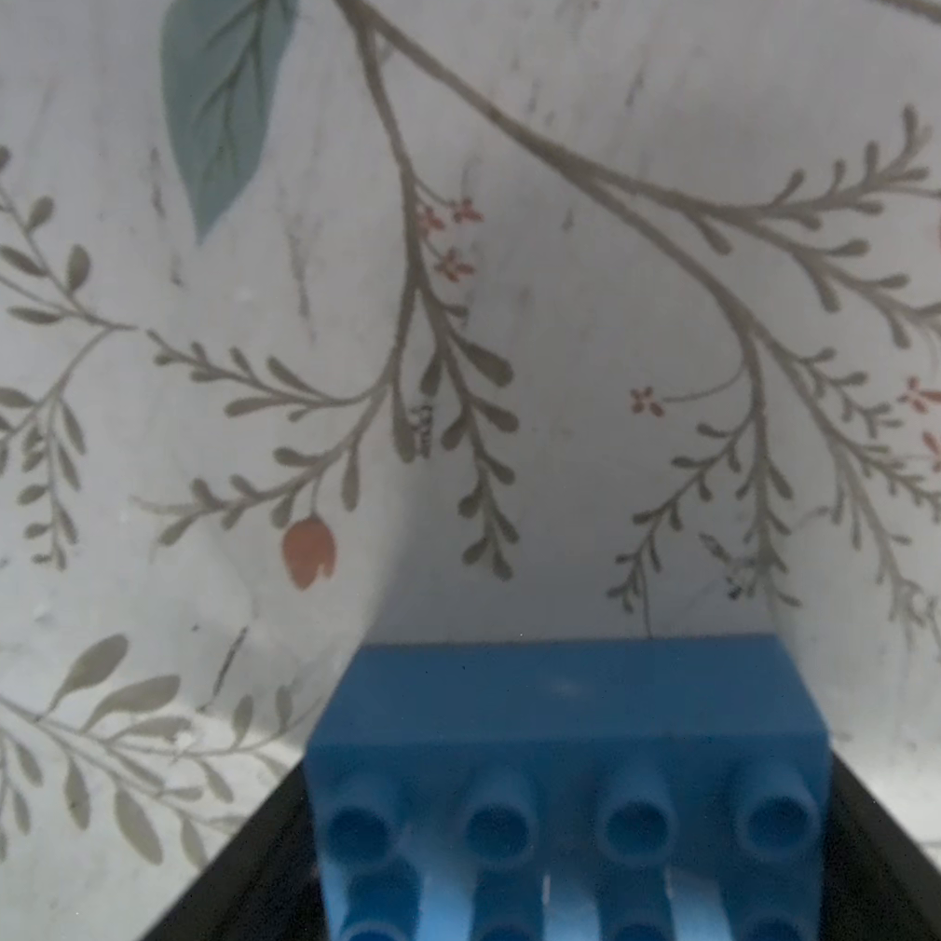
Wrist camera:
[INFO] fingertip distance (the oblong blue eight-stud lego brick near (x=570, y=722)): 2 cm
